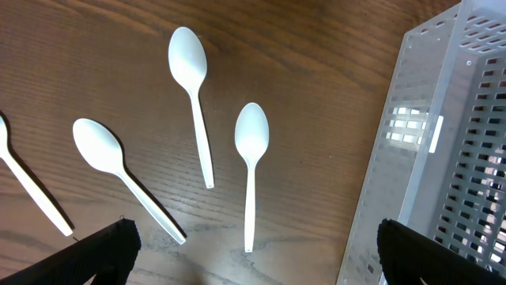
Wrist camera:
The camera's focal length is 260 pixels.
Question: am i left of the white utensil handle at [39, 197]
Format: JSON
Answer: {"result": false}

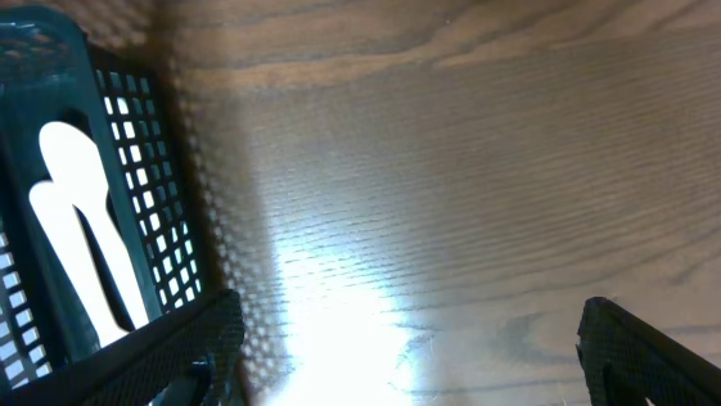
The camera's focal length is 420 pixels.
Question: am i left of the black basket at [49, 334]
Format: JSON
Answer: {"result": false}

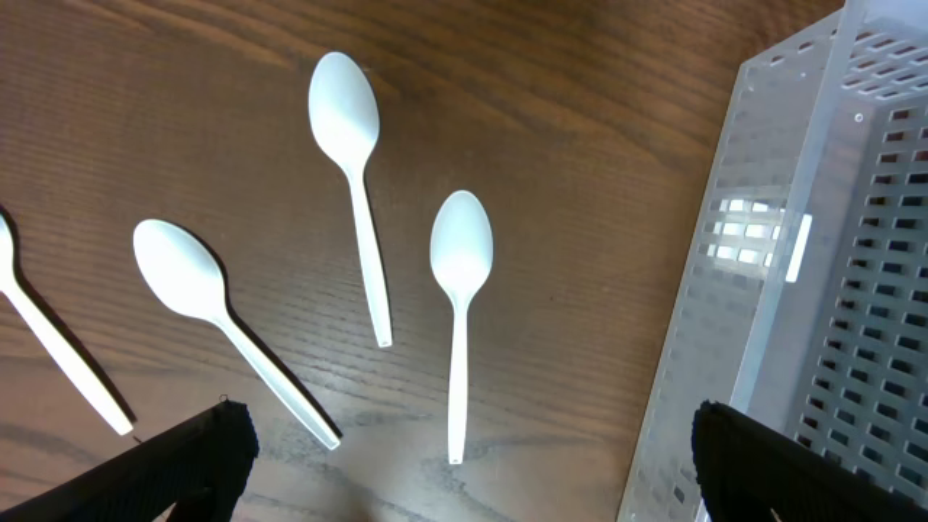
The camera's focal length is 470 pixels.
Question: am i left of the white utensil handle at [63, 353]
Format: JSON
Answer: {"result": false}

